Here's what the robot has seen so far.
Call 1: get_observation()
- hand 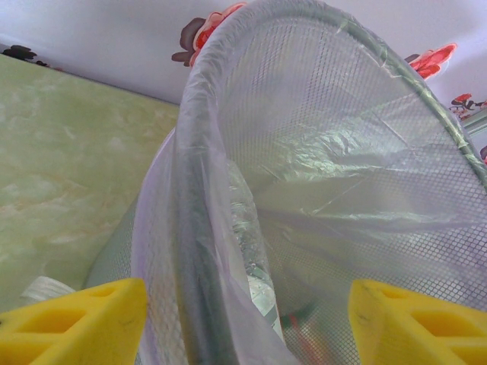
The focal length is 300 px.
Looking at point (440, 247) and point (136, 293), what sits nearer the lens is point (136, 293).
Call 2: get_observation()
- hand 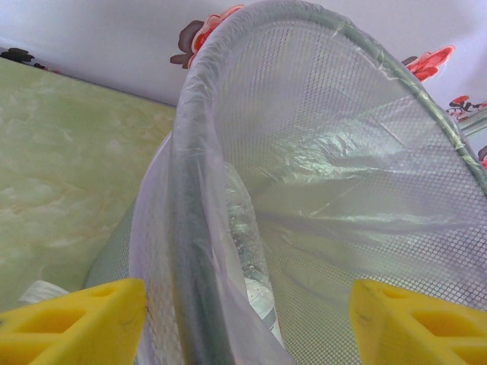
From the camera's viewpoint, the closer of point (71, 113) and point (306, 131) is point (306, 131).
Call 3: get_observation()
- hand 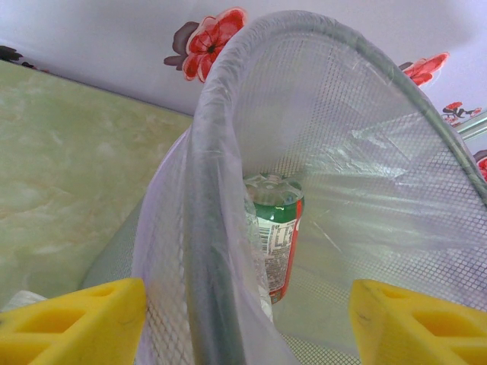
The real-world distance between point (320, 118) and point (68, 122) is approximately 0.284 m.
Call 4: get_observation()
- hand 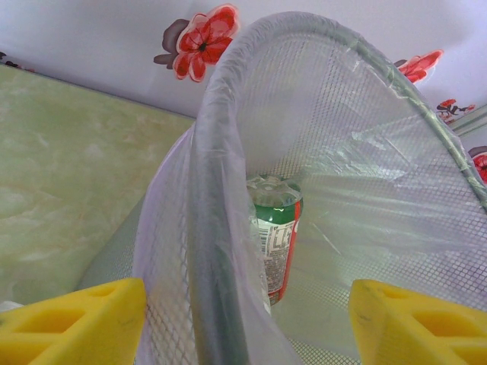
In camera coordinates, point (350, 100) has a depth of 0.215 m.
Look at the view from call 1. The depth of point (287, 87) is 0.192 m.
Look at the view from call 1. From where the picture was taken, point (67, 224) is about 0.298 m away.
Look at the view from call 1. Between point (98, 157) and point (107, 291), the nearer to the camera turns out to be point (107, 291).
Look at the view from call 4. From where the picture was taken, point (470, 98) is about 0.585 m away.
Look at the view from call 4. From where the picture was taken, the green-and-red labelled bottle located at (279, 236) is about 0.240 m away.
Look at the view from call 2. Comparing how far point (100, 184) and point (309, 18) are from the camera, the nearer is point (309, 18).
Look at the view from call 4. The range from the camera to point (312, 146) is 0.246 m.
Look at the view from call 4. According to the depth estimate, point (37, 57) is 0.336 m from the camera.
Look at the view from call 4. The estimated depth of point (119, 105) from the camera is 0.391 m.
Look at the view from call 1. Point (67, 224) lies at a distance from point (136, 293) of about 0.259 m.
